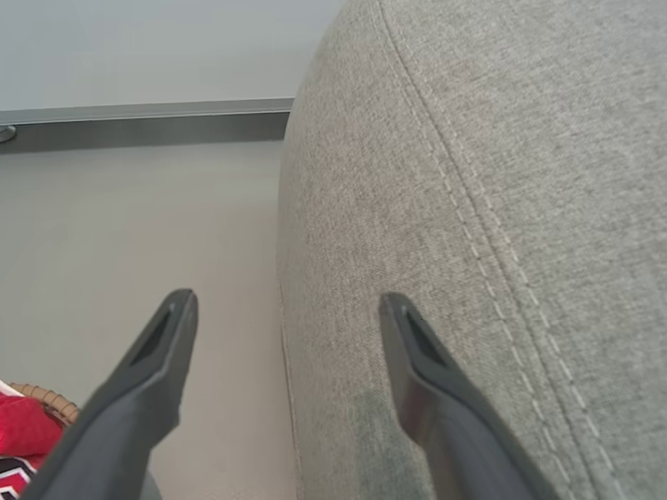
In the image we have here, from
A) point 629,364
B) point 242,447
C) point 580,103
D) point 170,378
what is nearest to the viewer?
point 170,378

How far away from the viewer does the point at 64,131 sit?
0.61 m

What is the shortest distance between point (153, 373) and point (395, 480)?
0.277 feet

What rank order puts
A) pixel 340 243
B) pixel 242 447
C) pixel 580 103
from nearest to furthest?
1. pixel 580 103
2. pixel 340 243
3. pixel 242 447

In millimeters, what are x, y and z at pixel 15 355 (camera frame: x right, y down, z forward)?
(-314, 105, 408)

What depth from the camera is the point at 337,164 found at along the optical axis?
0.20 meters

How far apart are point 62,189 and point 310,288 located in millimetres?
486

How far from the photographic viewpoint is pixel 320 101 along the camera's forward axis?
0.23 meters

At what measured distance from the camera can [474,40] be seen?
0.590 ft

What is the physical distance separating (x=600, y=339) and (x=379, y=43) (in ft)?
0.50

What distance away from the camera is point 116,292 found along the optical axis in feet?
1.53

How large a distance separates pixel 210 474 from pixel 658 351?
360 mm

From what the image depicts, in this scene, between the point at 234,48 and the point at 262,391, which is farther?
the point at 234,48

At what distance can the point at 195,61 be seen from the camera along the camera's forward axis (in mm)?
519

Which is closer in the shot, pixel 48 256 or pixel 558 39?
pixel 558 39

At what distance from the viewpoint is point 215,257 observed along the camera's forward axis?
0.51 meters

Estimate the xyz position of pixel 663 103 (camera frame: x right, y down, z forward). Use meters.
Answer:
(0.095, -0.042, 0.144)

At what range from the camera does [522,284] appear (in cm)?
12.4

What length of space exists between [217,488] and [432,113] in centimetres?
34.3

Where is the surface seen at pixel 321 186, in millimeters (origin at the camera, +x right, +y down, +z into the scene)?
(-6, -29, 208)

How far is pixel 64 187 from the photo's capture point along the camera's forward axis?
1.796 ft

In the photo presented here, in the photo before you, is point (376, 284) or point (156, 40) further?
point (156, 40)

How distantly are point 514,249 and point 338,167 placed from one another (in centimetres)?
8.9
